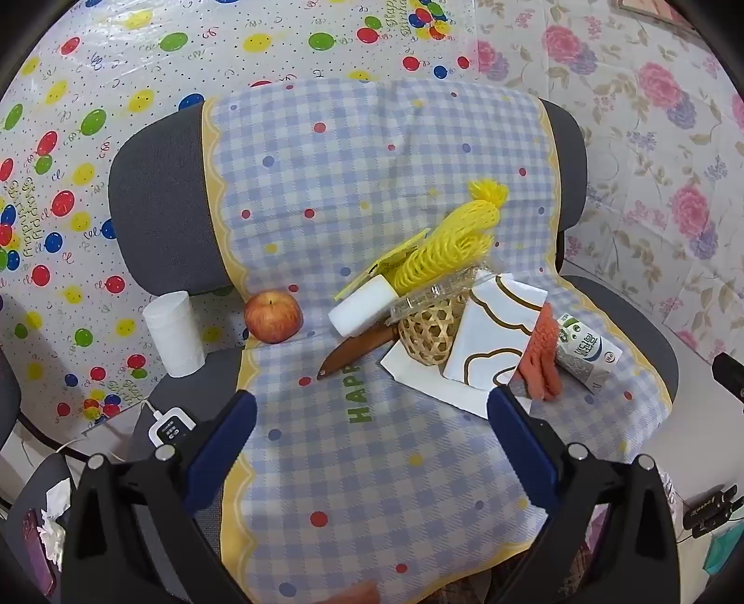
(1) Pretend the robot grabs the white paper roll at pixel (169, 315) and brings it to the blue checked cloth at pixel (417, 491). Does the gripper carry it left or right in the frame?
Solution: right
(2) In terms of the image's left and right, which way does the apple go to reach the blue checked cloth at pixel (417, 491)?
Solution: right
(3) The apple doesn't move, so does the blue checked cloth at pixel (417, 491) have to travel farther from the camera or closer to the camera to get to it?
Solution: farther
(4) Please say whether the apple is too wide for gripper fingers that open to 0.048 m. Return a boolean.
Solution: true
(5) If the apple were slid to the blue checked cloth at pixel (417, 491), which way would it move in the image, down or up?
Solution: down
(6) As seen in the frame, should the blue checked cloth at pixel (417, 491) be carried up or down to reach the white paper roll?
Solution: up
